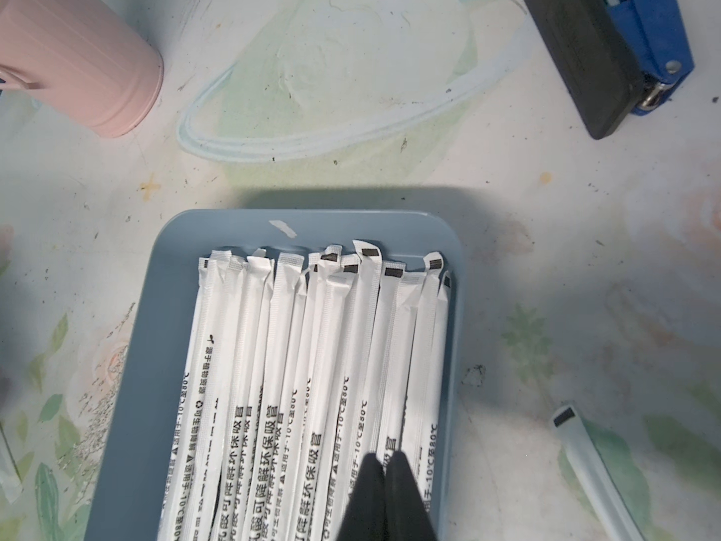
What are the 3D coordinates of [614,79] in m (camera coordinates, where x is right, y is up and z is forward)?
(0.116, 0.081, 0.148)

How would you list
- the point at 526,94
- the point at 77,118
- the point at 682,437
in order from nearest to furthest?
the point at 682,437, the point at 526,94, the point at 77,118

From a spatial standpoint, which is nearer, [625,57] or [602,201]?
[625,57]

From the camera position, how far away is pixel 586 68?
16.4 centimetres

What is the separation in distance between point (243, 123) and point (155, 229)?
10.6cm

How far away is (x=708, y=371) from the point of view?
140 mm

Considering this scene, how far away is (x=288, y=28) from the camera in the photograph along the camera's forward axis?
27.4 centimetres

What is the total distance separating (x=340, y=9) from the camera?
259 millimetres

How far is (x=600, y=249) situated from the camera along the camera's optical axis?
6.44 inches

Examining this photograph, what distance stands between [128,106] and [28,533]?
1.044 ft

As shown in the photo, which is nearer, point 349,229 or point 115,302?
point 349,229

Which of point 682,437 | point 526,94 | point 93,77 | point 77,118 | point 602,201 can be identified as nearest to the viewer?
point 682,437

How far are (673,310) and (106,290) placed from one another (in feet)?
1.233

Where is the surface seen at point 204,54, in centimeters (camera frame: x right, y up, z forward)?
(-13.6, 17.7, 30.2)

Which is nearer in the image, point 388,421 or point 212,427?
point 388,421

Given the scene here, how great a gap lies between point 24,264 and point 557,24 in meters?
0.463

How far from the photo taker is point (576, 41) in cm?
16.6

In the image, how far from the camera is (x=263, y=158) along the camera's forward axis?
0.253 m

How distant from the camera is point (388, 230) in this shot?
0.177 metres

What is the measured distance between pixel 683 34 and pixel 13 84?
413 millimetres

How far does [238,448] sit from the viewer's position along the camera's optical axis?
0.196 m

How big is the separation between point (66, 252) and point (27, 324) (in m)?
0.066

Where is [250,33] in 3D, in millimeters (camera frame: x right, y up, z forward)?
(-92, 185, 288)
